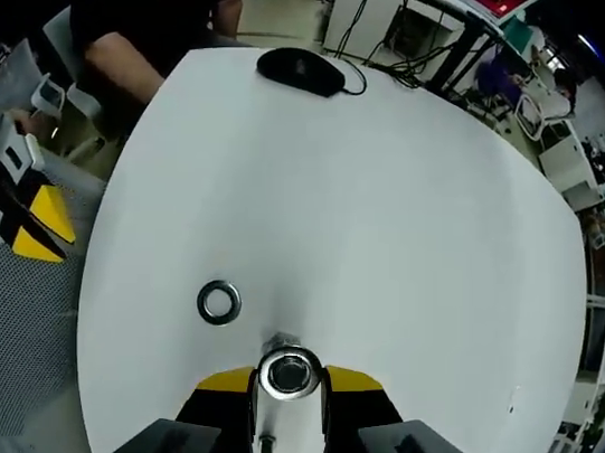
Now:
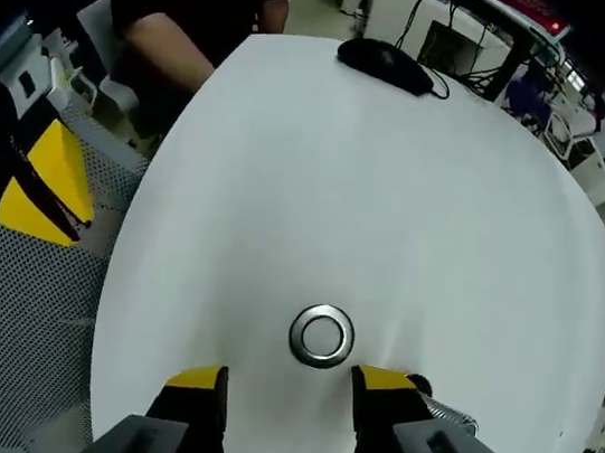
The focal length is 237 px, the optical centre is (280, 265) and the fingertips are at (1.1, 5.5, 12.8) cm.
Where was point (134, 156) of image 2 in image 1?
[97, 180]
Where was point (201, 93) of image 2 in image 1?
[145, 117]
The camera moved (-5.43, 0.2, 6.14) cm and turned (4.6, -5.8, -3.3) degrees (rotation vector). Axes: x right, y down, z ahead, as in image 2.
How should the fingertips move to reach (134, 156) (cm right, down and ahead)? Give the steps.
Match in image 1: (97, 180)
Lens distortion: too large to triangulate
Estimated depth ≈ 15.3 cm
Right of the camera ≈ -12.0 cm
Down from the camera ≈ -9.0 cm
Offset = (right, down, depth) - fingertips = (-12.0, -9.0, 15.3) - (1.1, 5.5, 12.8) = (-13.1, -14.5, 2.5) cm
Between the fingers? no
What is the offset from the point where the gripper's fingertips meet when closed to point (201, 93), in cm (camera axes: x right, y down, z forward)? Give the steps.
Match in image 1: (145, 117)
Lens distortion: too large to triangulate
Estimated depth ≈ 18.1 cm
Right of the camera ≈ -7.9 cm
Down from the camera ≈ -17.2 cm
Offset = (right, down, depth) - fingertips = (-7.9, -17.2, 18.1) - (1.1, 5.5, 12.8) = (-9.0, -22.7, 5.3) cm
Between the fingers? no
